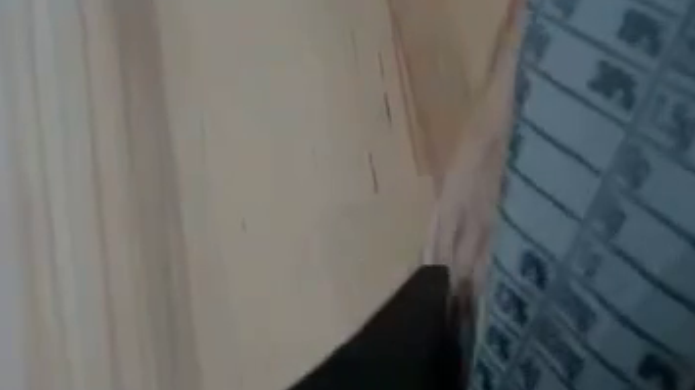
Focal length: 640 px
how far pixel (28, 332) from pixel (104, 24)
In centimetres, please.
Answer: 14.9 cm.
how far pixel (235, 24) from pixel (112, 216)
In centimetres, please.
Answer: 10.3 cm.
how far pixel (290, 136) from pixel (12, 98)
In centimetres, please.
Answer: 19.0 cm.
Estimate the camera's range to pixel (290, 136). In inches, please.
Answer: 9.3 in.
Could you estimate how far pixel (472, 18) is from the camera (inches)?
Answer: 7.6 in.
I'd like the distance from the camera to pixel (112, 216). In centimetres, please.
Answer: 29.3 cm.
